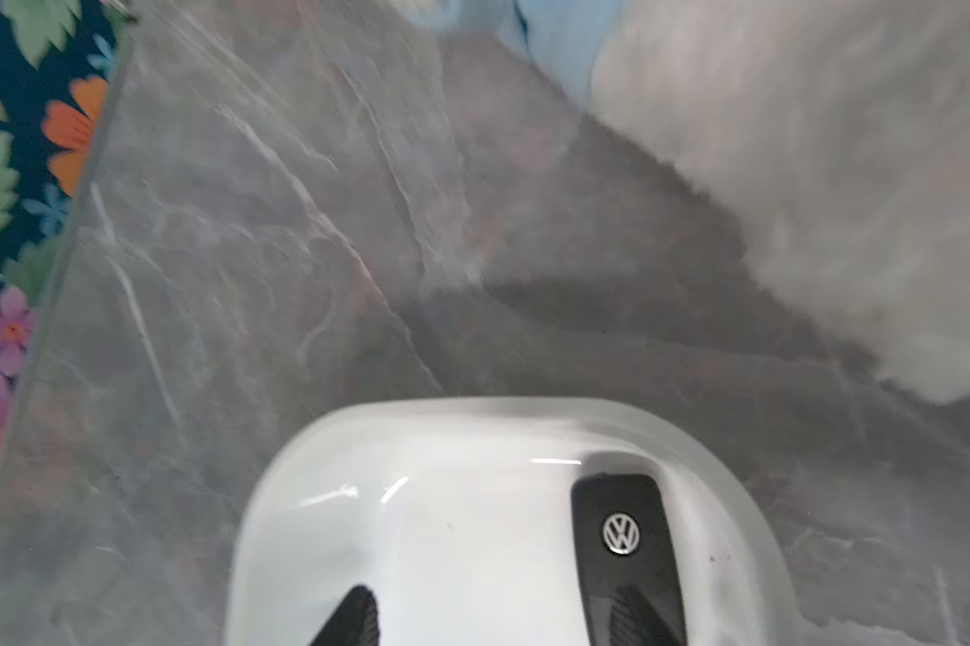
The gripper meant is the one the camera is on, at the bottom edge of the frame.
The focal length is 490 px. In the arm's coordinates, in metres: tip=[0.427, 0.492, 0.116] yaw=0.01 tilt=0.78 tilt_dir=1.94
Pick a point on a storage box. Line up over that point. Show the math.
Storage box: at (440, 514)
Spot straight below the gripper: (559, 549)
Error right in the picture ≈ -0.044 m
Error up in the picture ≈ 0.010 m
Picture right, in the arm's axes = (cos(yaw), sin(yaw)) = (cos(0.01), sin(0.01)) = (1.000, 0.010)
Picture up, in the arm's axes = (-sin(yaw), cos(yaw)) = (-0.010, 1.000)
Move = error right * picture right + error up * picture up = -0.044 * (1.000, 0.010) + 0.010 * (-0.010, 1.000) = (-0.044, 0.010) m
Target = tip + move = (0.427, 0.492) + (-0.044, 0.010) = (0.383, 0.502) m
Length of the move = sqrt((-0.044)^2 + 0.010^2) = 0.045 m
Lined up already (within 0.02 m)? 0.045 >= 0.02, so no
